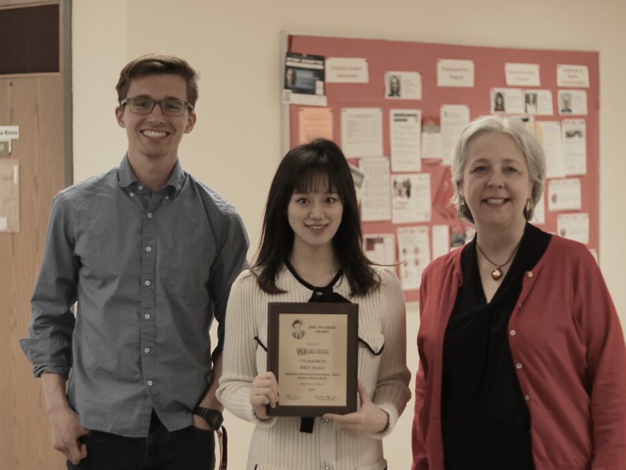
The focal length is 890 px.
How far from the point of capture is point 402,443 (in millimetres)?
4553

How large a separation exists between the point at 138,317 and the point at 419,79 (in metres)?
2.59

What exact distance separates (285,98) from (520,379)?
7.52 ft

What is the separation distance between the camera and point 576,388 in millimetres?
2086

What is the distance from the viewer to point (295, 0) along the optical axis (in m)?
4.09

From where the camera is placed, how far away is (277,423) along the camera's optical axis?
206 cm

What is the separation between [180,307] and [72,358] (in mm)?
351

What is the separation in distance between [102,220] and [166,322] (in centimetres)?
32

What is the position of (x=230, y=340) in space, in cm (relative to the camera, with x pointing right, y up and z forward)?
(-20, -25, 211)

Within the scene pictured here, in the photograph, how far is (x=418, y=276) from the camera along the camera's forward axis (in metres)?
4.56

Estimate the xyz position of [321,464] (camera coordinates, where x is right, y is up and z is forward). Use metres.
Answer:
(0.02, -0.52, 2.02)

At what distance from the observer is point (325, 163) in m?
2.10

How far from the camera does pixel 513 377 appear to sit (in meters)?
2.08

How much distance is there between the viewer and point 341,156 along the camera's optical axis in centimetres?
214

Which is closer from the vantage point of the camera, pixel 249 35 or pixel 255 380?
pixel 255 380

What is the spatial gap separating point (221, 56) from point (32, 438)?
1.94 meters

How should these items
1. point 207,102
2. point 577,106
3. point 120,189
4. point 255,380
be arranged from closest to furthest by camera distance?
point 255,380 → point 120,189 → point 207,102 → point 577,106

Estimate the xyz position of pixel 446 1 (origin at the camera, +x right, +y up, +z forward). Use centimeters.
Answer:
(69, 121, 460)

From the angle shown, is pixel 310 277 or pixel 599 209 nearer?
pixel 310 277

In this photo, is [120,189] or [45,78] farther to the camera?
[45,78]

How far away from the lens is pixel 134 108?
2.32 m

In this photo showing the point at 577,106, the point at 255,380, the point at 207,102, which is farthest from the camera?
the point at 577,106

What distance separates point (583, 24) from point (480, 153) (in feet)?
10.9
